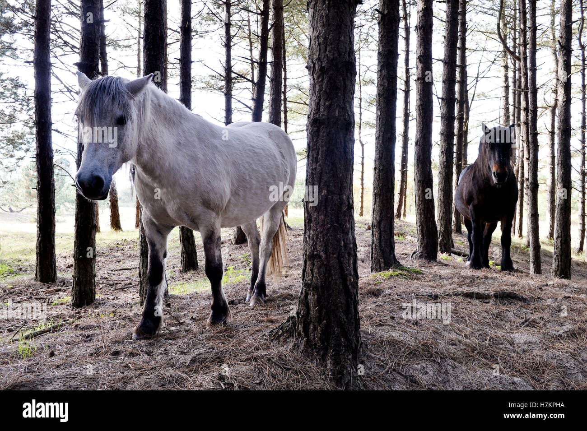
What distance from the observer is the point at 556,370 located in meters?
2.49

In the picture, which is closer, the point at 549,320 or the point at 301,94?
the point at 549,320

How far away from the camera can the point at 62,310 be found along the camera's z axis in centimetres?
457

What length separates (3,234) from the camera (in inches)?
589

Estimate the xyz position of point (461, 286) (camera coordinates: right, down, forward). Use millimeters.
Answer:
(2201, 934, 4250)

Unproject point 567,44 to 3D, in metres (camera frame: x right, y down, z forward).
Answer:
(5.58, -3.49, 6.61)

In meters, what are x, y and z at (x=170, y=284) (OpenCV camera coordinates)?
(-2.36, 1.32, 6.22)

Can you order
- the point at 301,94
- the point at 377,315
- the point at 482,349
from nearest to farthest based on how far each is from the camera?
the point at 482,349 < the point at 377,315 < the point at 301,94

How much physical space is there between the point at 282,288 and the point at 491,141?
4289mm

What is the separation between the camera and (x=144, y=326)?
304 cm

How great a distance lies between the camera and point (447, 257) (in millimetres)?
7375

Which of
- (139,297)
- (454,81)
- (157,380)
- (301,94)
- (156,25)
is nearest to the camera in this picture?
(157,380)

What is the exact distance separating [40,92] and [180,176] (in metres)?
5.60

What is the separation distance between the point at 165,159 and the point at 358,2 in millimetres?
2051

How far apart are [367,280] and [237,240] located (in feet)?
18.5

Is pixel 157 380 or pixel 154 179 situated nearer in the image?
pixel 157 380

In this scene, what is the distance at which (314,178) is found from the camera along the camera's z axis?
8.23 feet

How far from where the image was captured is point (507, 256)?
596 centimetres

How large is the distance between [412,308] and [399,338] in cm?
77

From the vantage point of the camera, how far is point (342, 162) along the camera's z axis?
2.48 metres

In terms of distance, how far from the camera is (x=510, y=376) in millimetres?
2410

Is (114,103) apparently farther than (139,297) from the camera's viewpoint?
No
